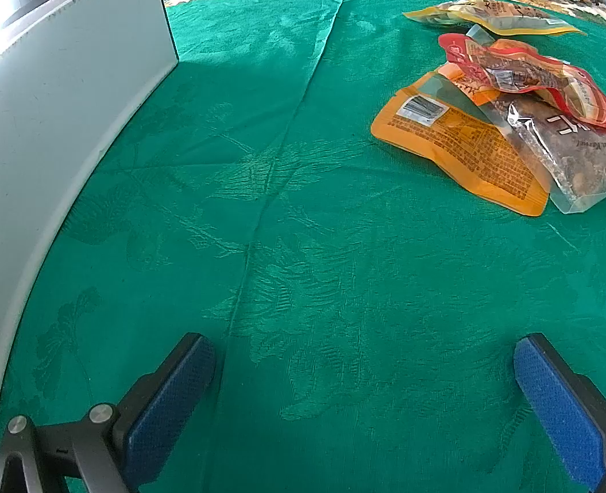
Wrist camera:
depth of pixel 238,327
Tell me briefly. Measured from the camera, pixel 238,327 is 4.9in away.
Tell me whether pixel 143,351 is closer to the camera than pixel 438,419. no
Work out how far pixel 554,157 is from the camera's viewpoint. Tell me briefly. The range from the camera to pixel 554,157 is 5.0in.
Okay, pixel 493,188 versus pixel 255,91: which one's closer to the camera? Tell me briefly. The nearer to the camera, of pixel 493,188 and pixel 255,91, is pixel 493,188.
